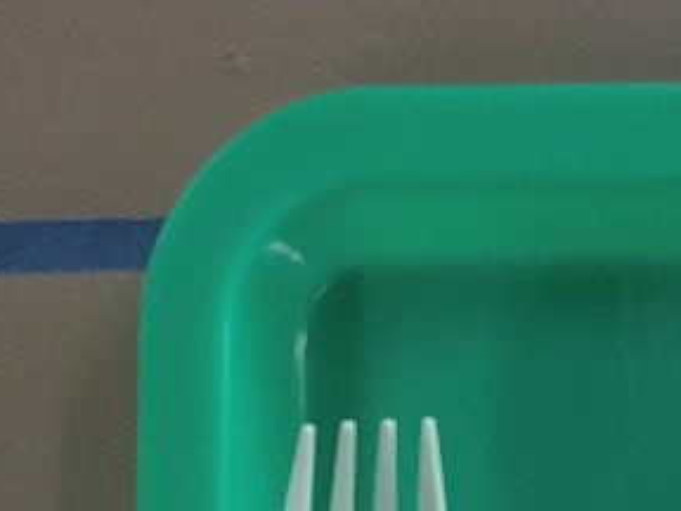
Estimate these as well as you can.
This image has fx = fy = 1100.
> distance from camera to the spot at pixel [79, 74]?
0.205 metres
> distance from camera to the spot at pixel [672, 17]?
0.206 metres
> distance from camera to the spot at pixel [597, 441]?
0.196 metres
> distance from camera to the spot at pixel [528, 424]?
0.196 metres
